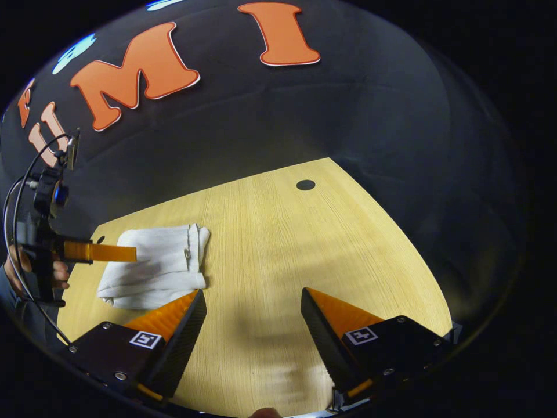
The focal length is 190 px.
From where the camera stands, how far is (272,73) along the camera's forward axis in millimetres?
349

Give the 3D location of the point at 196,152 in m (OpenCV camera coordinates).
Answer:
(-0.238, -0.194, 0.494)

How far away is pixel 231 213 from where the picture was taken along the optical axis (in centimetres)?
49.9

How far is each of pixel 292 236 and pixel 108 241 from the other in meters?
0.718

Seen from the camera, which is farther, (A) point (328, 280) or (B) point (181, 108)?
(B) point (181, 108)

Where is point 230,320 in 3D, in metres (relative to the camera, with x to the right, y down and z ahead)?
(-0.074, 0.215, 0.254)

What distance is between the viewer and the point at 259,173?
2.069 feet

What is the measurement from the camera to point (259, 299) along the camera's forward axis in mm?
285

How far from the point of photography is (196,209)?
54.9 centimetres

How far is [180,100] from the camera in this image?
1.121ft

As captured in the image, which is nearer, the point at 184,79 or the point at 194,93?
the point at 184,79

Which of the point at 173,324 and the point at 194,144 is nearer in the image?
the point at 173,324

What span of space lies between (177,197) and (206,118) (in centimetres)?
36.2

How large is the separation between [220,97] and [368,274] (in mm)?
551

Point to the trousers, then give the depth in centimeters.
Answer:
[154,267], 32.1 centimeters

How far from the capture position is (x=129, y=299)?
26.1cm

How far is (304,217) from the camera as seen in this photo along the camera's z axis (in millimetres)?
437

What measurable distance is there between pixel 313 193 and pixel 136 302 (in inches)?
21.33
